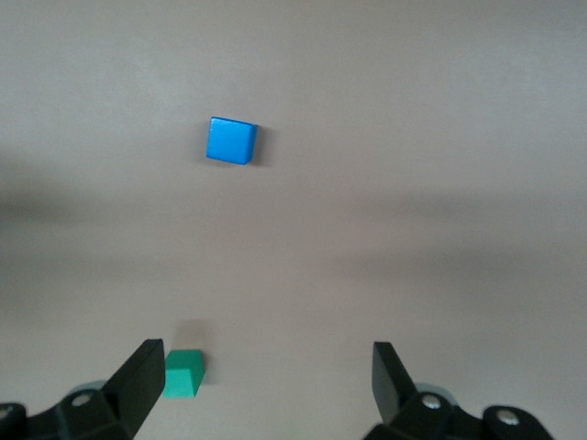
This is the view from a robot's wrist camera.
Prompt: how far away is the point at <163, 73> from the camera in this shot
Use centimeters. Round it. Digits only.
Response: 45

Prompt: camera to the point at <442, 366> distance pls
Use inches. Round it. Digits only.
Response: 22

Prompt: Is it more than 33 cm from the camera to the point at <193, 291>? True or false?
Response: True

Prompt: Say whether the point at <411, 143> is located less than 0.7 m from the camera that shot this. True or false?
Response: True

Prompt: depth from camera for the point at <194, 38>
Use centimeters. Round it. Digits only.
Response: 44

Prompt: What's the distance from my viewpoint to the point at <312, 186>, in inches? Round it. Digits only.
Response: 19

